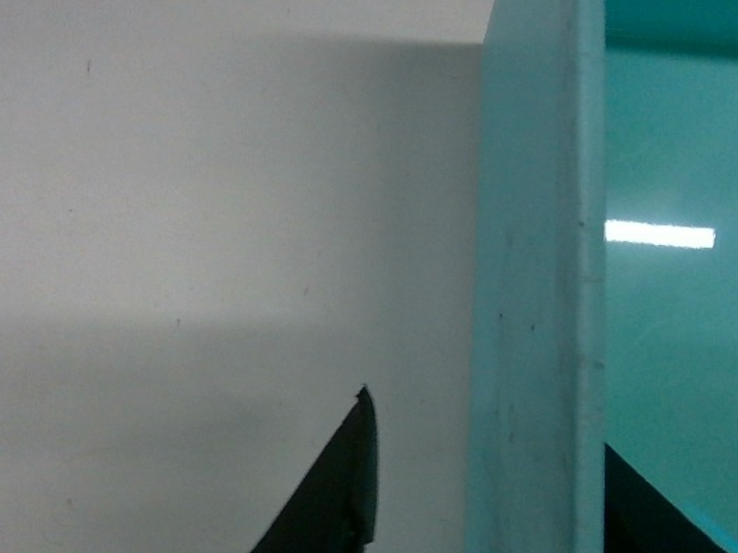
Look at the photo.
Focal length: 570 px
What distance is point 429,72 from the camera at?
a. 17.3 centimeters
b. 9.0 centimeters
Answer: a
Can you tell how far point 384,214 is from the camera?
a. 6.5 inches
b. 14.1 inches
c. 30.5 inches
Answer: a
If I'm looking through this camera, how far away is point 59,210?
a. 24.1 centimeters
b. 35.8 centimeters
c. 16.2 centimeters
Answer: c
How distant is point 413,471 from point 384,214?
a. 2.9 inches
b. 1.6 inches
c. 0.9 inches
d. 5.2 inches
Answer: a
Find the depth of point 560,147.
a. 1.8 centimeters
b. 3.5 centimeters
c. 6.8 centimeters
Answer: c
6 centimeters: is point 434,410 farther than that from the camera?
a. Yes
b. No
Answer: a
